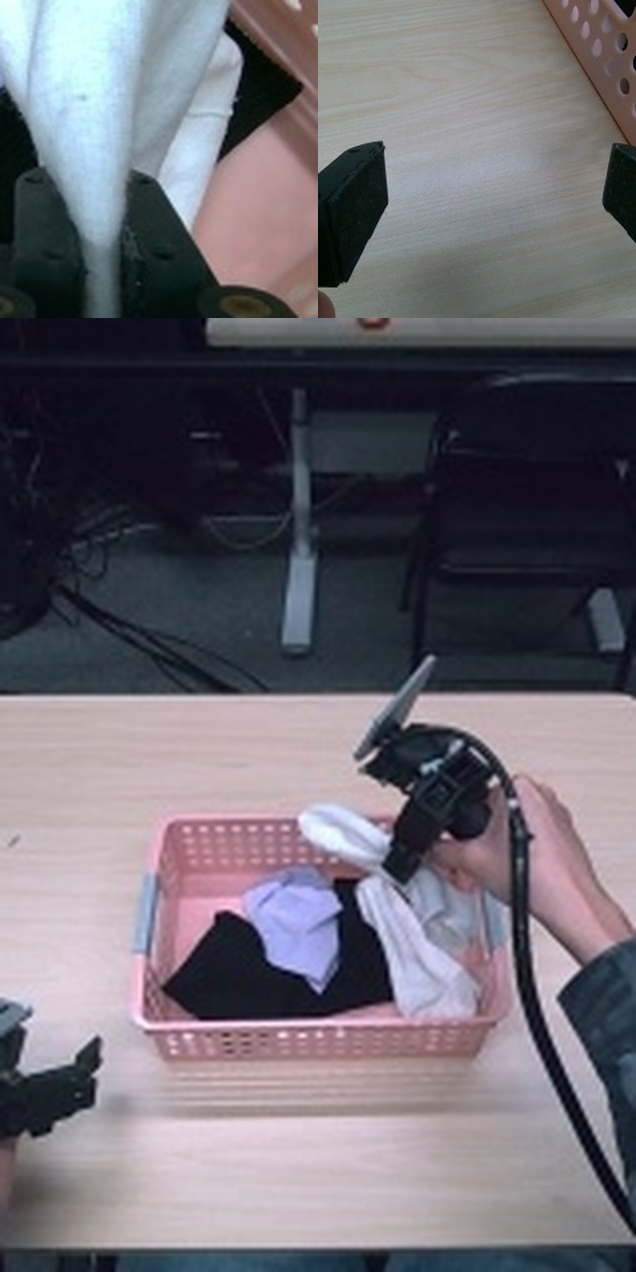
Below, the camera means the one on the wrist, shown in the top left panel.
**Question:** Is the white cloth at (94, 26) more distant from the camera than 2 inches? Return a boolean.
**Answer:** True

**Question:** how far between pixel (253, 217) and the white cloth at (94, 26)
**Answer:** 6.0 inches.

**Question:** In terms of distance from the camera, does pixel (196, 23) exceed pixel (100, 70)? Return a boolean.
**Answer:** True

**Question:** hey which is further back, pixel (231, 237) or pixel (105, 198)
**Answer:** Pixel (231, 237).

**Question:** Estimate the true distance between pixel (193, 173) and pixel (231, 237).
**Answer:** 1.3 inches.

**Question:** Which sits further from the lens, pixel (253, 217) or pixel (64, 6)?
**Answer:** Pixel (253, 217).

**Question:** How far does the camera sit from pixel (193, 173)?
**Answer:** 8.1 inches.

